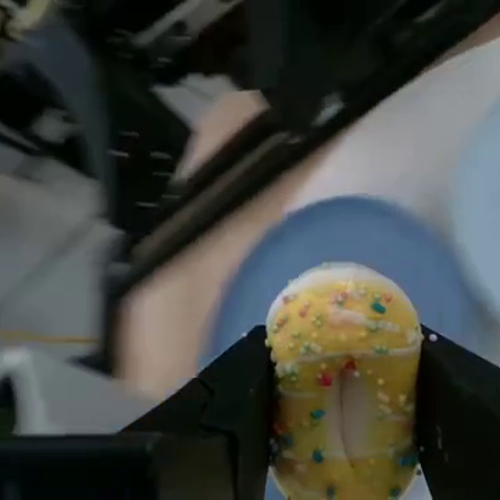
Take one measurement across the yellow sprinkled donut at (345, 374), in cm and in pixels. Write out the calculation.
Actual size ≈ 2.6 cm
Opposite edges: (277, 381), (415, 381)
Size in pixels = 415 - 277 = 138 px
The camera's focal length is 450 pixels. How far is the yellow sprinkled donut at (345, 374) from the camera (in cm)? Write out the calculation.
Distance from the camera = focal length * actual size / size in pixels = 450 * 2.6 / 138 = 8.5 cm
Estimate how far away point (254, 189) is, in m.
0.403
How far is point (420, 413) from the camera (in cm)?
8.7
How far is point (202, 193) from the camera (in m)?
0.441
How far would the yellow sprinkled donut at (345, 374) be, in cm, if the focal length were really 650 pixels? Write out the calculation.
Distance from the camera = focal length * actual size / size in pixels = 650 * 2.6 / 138 = 12.2 cm
